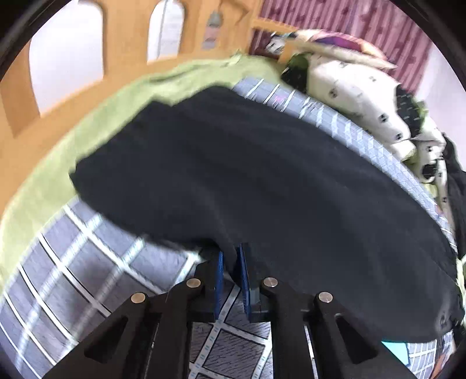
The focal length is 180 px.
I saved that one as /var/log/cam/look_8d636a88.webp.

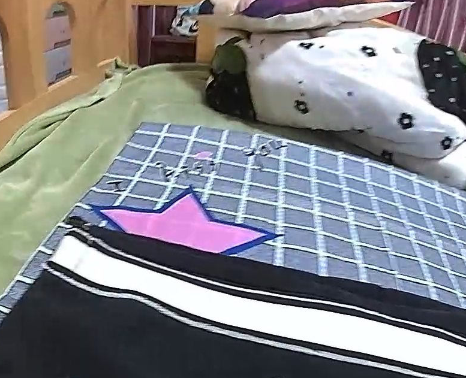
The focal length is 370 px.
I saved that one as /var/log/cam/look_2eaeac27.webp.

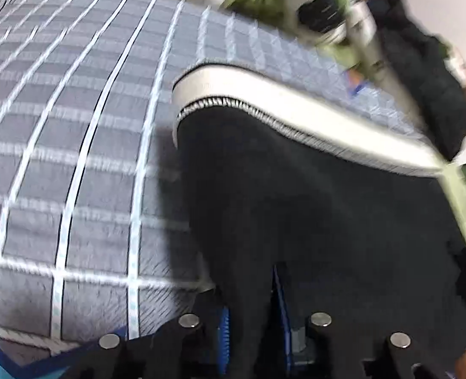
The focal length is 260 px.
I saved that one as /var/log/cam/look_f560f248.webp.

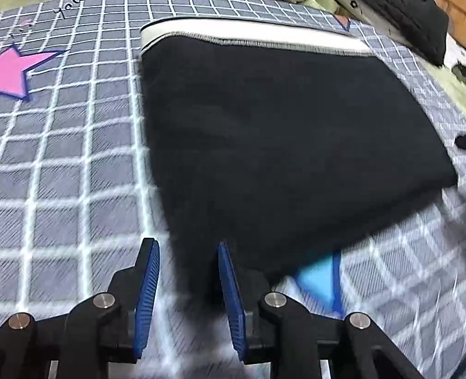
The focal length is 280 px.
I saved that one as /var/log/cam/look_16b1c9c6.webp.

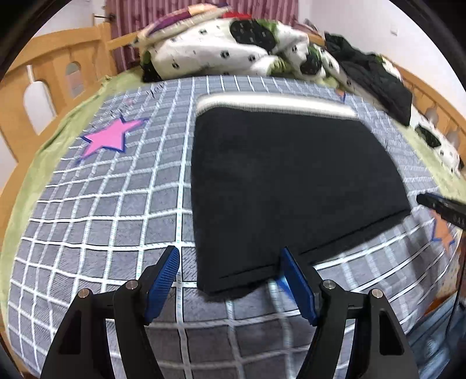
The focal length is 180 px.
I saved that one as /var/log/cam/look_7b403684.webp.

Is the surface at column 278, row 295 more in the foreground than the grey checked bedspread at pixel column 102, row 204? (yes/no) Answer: yes
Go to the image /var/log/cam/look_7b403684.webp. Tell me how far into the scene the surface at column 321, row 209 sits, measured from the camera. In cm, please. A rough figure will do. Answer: The picture puts the surface at column 321, row 209 at a depth of 15 cm.
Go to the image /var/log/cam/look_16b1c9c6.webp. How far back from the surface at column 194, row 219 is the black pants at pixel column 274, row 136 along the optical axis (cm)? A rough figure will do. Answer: Depth-wise, the black pants at pixel column 274, row 136 exceeds the surface at column 194, row 219 by 4 cm.
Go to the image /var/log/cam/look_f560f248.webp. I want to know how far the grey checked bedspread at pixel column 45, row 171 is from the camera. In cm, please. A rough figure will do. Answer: In camera coordinates, the grey checked bedspread at pixel column 45, row 171 has a depth of 13 cm.
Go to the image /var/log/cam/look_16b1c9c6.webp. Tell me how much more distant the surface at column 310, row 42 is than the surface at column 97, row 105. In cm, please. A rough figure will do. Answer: Behind the surface at column 97, row 105, at a greater camera distance, sits the surface at column 310, row 42, by 6 cm.
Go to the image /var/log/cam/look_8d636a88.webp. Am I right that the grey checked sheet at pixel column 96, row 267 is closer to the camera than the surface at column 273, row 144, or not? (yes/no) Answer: yes
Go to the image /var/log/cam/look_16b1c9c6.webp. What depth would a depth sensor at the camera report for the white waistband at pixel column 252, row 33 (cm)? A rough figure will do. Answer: The white waistband at pixel column 252, row 33 appears at a camera distance of 28 cm.
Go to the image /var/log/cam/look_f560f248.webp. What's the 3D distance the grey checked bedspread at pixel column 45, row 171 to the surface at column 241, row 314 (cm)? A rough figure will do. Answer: The vector from the grey checked bedspread at pixel column 45, row 171 to the surface at column 241, row 314 has a length of 14 cm.
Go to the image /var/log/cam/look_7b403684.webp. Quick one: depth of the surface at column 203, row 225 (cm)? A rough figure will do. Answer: The distance from the camera to the surface at column 203, row 225 is 15 cm.
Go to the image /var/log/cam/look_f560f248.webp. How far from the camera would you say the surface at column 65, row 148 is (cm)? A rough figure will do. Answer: Looking through the camera, the surface at column 65, row 148 is about 15 cm away.
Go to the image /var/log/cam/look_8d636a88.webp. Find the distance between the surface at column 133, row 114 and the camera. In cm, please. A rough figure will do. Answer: The picture puts the surface at column 133, row 114 at a depth of 22 cm.
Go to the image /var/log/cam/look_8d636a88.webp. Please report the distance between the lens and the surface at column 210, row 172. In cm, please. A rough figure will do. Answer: From where the picture was taken, the surface at column 210, row 172 is about 17 cm away.
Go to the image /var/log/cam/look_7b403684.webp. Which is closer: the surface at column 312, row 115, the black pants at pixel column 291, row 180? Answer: Between the surface at column 312, row 115 and the black pants at pixel column 291, row 180, the one that comes first in depth is the black pants at pixel column 291, row 180.
